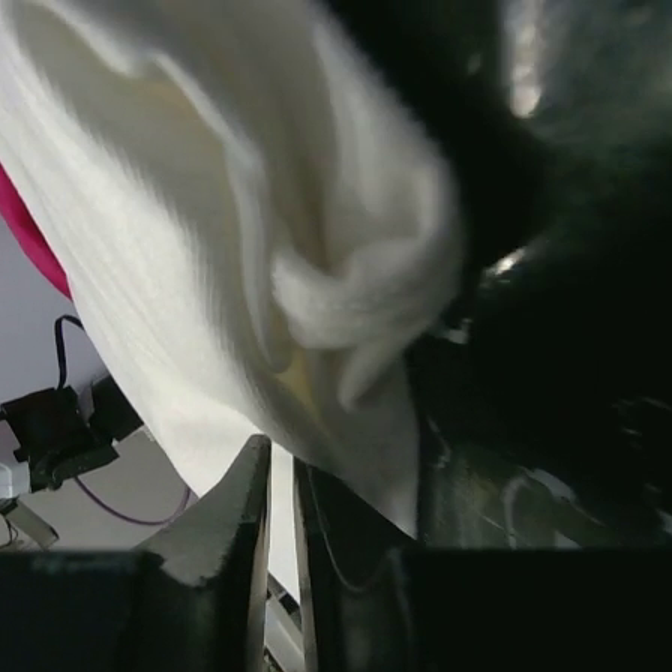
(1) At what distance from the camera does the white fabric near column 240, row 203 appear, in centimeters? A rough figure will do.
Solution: approx. 9 centimeters
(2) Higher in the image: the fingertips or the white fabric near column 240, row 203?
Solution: the white fabric near column 240, row 203
